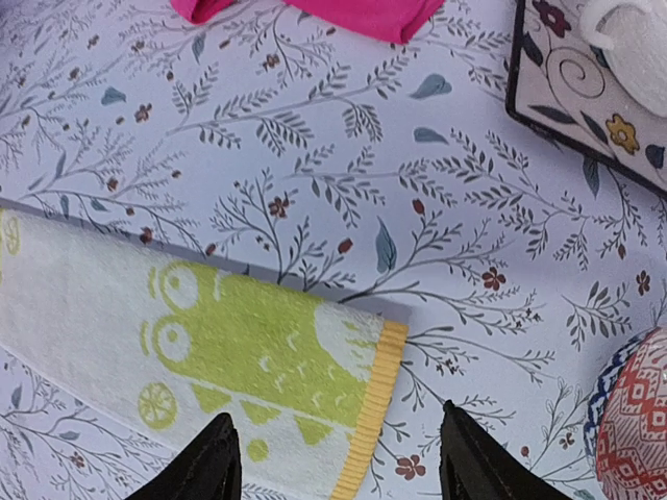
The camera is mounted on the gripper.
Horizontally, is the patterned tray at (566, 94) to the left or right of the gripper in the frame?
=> Right
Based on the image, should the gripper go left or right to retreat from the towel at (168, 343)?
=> Right
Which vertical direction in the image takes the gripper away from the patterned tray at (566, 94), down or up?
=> Down
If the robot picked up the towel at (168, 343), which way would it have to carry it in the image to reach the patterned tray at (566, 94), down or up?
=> Up
